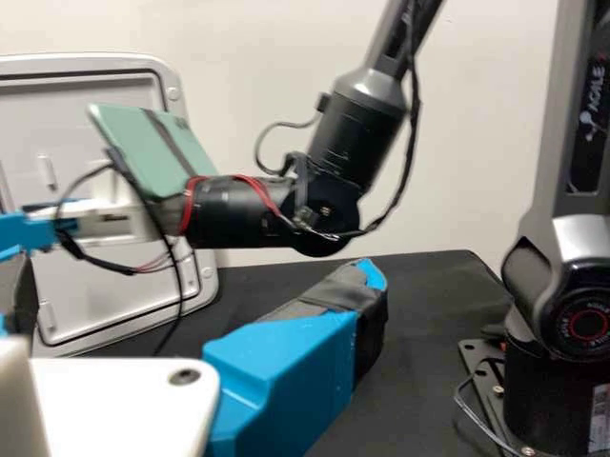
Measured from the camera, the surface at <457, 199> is 72.1 cm away.
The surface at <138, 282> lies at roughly 59.4 cm from the camera.
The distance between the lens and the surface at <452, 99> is 67.1 cm.
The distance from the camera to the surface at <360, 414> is 39.1 cm.
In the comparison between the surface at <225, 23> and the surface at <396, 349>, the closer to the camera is the surface at <396, 349>.
